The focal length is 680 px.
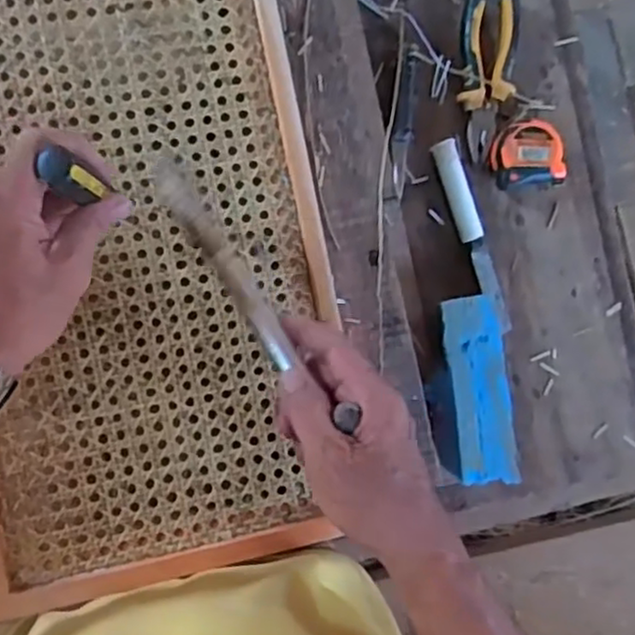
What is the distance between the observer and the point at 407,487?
1.234 ft

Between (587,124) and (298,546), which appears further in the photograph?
(587,124)

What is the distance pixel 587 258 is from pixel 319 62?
0.326m

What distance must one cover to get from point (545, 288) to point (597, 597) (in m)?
1.048

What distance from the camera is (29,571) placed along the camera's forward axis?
0.473 metres

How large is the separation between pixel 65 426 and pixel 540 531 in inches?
48.75

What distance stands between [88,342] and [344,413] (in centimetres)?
22.3

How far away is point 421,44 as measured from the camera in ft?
2.198

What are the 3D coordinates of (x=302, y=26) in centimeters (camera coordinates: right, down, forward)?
(-1.4, -23.8, 58.1)

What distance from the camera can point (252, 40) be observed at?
0.546 metres

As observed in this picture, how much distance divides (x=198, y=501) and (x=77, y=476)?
0.094 meters

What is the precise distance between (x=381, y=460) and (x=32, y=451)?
0.882ft

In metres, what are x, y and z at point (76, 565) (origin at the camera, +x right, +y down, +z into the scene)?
(-0.180, 0.185, 0.482)

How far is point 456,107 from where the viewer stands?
2.238ft

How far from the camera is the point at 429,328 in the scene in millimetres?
641

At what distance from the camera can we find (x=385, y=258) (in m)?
0.581

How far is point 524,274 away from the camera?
2.274ft

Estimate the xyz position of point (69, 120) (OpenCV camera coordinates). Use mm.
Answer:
(-188, -149, 508)

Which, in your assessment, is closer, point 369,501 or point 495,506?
point 369,501

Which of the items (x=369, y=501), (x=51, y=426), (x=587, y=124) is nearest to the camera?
(x=369, y=501)

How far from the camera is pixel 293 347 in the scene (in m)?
0.423

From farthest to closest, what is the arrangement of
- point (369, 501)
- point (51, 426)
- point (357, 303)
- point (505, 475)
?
point (505, 475) → point (357, 303) → point (51, 426) → point (369, 501)
